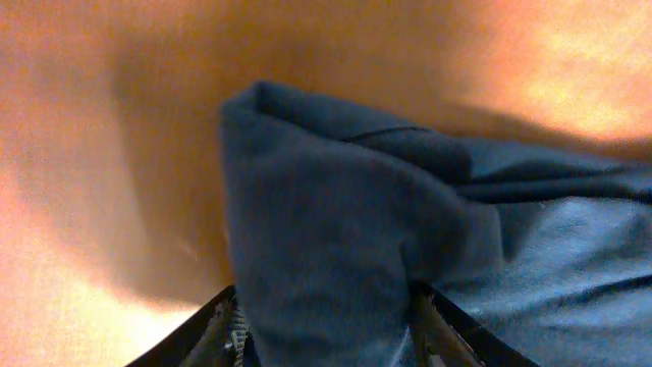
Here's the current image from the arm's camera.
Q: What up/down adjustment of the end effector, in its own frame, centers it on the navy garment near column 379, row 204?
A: 3 cm up
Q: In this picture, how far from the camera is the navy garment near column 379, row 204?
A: around 9 cm
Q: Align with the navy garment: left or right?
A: right
